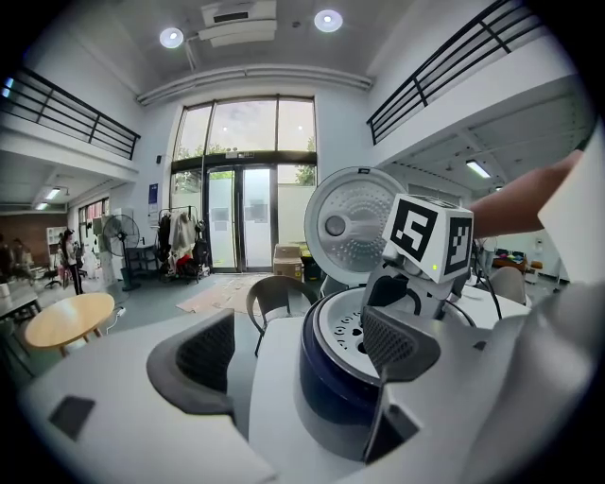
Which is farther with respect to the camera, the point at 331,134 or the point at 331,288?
the point at 331,134

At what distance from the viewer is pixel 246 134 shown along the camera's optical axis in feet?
10.818

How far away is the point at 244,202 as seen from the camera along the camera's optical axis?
3.458 metres

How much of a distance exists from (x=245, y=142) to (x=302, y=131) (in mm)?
1607

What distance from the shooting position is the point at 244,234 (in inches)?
138.56

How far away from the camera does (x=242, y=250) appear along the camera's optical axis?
3523mm

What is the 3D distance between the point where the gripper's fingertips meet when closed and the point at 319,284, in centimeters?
298.3

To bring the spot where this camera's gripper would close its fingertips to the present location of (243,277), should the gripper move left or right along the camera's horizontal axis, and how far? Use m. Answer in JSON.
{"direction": "left", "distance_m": 1.449}

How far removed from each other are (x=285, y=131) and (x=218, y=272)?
4245mm

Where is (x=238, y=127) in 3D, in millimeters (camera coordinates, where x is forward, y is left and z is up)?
(3257, 1804, 3213)

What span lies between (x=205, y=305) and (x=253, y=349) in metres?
1.273

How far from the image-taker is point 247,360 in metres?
1.171

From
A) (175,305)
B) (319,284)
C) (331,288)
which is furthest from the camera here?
(319,284)

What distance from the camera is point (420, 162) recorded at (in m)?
3.082

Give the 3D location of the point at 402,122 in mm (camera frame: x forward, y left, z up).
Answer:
(2305, -2234, 2663)

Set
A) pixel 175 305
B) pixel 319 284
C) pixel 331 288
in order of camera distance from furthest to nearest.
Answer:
pixel 319 284 > pixel 175 305 > pixel 331 288

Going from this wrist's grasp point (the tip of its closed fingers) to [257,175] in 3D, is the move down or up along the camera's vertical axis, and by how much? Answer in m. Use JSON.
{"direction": "up", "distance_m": 1.734}

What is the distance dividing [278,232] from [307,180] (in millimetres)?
1546

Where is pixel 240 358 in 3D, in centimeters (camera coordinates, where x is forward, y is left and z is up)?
(118.0, 64.2, -122.6)

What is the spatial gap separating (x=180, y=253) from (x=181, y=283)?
699 mm

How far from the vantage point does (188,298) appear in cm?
217.5

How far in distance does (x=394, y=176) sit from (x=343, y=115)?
2284mm

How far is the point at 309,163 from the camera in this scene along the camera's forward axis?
138.14 inches

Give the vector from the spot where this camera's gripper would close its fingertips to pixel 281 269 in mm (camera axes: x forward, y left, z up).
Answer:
(2506, 404, -487)

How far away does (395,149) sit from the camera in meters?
2.389

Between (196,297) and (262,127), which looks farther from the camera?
(262,127)

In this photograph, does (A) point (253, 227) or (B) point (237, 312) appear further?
(A) point (253, 227)
